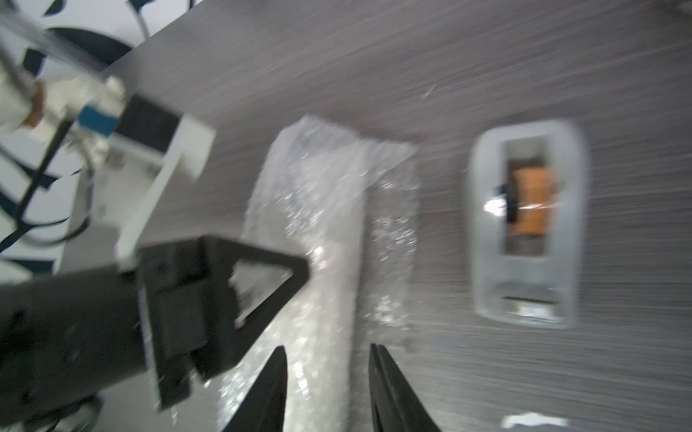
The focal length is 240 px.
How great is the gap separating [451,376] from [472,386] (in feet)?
0.045

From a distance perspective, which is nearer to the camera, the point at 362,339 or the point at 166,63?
the point at 362,339

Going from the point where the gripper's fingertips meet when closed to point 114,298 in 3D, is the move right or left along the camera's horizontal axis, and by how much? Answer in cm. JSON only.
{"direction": "left", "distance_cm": 9.6}

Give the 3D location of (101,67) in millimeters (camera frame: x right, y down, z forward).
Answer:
(-610, -368, 634)

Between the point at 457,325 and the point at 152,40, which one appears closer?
the point at 457,325

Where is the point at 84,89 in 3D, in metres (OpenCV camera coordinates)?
(-0.449, -0.216, 0.434)

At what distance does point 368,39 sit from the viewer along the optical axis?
26.1cm

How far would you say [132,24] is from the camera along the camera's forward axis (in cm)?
52.9

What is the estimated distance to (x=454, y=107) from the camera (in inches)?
8.13

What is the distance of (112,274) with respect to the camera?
111mm

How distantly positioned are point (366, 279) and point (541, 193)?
0.448 feet

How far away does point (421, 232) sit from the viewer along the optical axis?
0.203m

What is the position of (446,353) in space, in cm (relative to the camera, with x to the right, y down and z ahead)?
(8.4, 9.5, 18.2)

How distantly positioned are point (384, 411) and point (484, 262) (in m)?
0.119

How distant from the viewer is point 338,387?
19.3 centimetres

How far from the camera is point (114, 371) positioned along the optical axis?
0.101 m

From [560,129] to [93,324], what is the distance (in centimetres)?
24.3

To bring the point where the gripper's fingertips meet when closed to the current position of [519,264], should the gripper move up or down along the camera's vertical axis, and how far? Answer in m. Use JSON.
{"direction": "up", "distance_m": 0.025}

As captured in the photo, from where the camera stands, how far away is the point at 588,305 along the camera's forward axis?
150 mm

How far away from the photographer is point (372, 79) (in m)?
0.250

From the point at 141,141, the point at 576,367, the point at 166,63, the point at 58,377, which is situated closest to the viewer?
the point at 58,377

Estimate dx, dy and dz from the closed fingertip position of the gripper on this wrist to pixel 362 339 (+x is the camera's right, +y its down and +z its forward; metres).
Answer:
(0.023, 0.049, 0.117)

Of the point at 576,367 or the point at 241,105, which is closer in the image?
the point at 576,367

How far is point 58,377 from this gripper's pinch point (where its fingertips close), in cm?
10.5

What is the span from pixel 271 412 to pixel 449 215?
0.571 feet

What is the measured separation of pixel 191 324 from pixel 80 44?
0.837 meters

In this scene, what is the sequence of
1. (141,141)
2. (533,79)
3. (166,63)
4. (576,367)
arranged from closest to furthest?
(141,141), (576,367), (533,79), (166,63)
